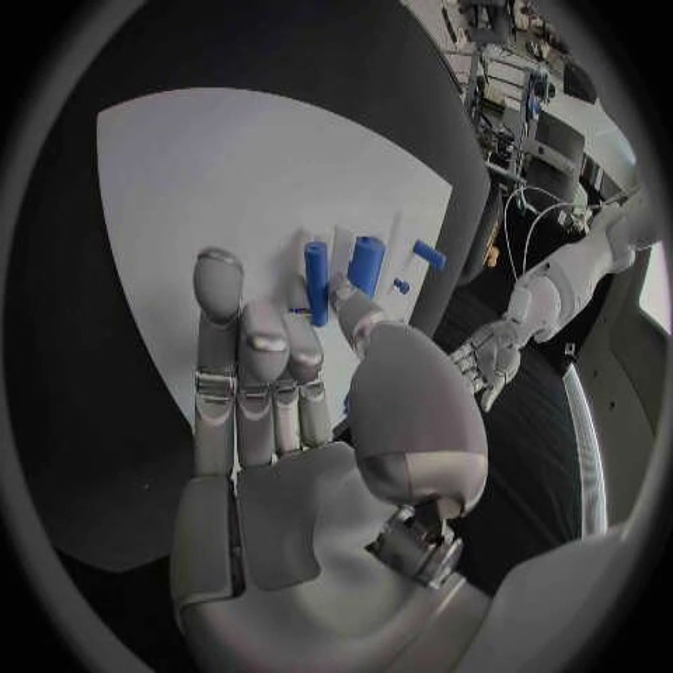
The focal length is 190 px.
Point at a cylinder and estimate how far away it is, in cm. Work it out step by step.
Pixel: (365, 262)
Edge pixels: (349, 261), (380, 269)
Span in the image = √((380 - 349)² + (269 - 261)²) = 32 px
Actual span ≈ 2.5 cm
Distance from the camera = focal length × actual span / span in the image = 190 × 2.5 / 32 = 14.8 cm
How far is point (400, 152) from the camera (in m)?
0.134
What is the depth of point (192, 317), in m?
0.098
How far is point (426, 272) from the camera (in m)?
0.322
